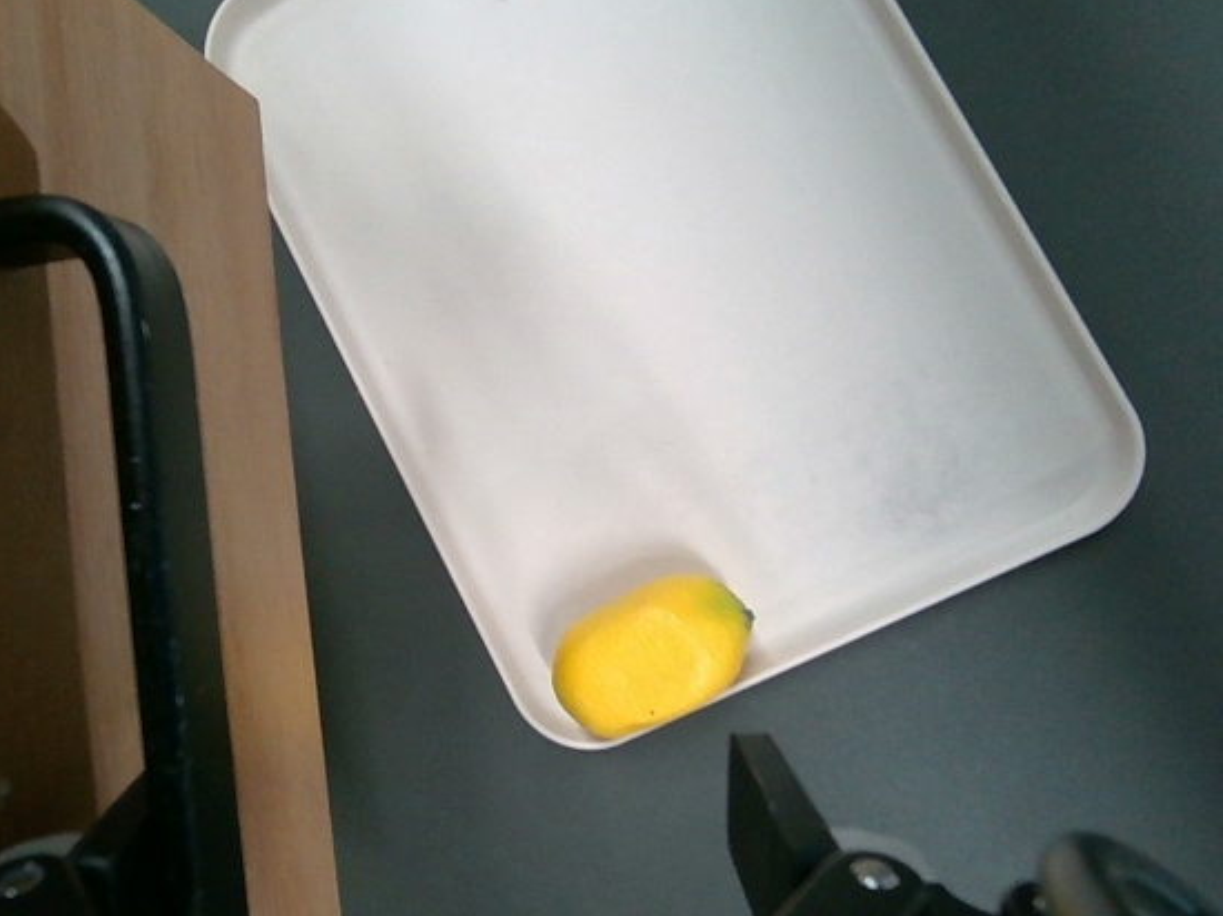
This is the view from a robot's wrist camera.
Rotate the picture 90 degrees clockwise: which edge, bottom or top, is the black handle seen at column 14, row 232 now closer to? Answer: top
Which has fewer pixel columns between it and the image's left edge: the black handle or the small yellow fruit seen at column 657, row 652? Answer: the black handle
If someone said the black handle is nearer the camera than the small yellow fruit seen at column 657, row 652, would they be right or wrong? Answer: right
